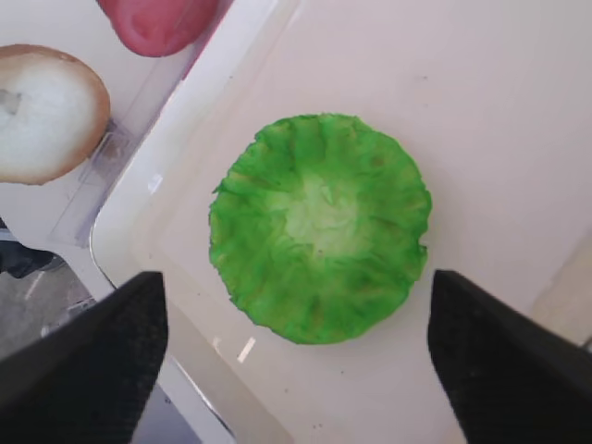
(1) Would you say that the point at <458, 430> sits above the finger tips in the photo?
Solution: no
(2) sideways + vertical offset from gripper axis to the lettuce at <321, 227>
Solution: 0.013m right, then 0.027m down
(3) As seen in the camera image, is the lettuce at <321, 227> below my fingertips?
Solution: no
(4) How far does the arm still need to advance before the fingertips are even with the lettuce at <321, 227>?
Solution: 0.109m
